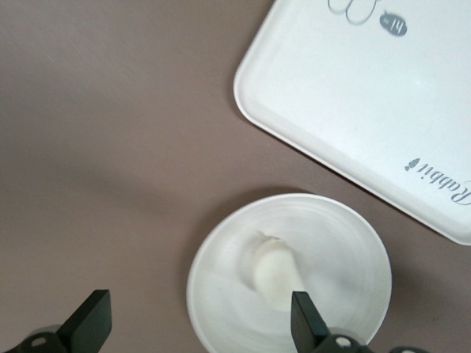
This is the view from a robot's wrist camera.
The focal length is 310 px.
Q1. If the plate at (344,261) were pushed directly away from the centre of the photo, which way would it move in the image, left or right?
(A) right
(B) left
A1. A

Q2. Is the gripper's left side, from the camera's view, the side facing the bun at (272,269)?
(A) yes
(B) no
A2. B

